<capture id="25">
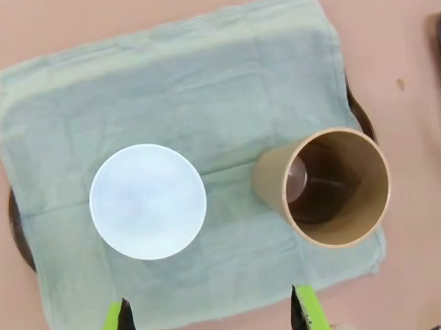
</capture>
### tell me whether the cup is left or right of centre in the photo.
Right

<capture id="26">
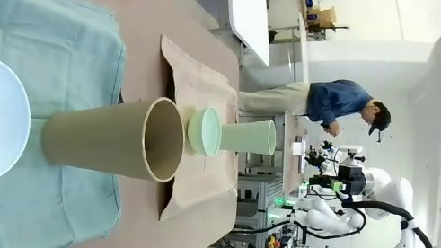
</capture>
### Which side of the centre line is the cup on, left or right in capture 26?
Left

